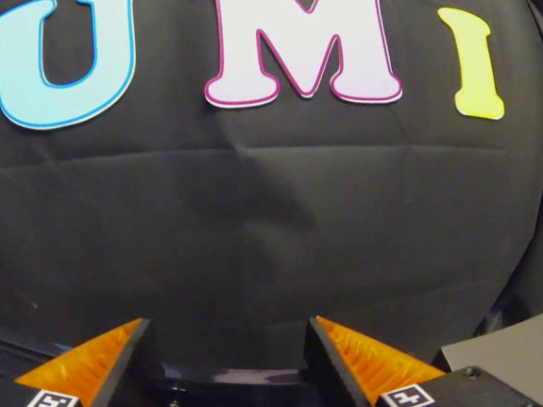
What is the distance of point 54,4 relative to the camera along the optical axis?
33.9 cm

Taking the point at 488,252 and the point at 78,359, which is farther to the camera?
the point at 488,252

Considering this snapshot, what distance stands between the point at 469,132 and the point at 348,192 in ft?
1.07

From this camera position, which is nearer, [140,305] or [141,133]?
[141,133]

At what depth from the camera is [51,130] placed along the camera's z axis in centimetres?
41.8

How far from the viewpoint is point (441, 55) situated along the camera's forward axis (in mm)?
493

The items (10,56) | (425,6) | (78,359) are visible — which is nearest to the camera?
(78,359)

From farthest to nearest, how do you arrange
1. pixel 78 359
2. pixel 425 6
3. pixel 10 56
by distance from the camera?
pixel 425 6 → pixel 10 56 → pixel 78 359

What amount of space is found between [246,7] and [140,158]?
1.138 feet

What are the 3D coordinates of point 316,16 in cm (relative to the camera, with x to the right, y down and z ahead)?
(9.1, -37.0, 44.1)

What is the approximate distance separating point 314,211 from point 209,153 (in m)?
0.21

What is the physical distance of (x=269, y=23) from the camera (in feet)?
1.42

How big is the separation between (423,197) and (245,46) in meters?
0.46

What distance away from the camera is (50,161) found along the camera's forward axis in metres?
0.43

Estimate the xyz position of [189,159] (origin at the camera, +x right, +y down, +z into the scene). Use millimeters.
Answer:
(-130, -82, 479)

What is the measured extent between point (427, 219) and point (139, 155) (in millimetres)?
568

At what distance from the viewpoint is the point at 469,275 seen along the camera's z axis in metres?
0.66

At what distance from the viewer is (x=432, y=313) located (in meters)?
0.67

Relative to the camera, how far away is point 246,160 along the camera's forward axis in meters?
0.49

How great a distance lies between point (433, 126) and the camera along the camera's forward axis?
1.748 ft

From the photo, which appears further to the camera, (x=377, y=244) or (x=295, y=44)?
(x=377, y=244)

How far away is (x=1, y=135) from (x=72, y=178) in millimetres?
189

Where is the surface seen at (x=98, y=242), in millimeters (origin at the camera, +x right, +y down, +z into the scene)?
(-309, 81, 491)
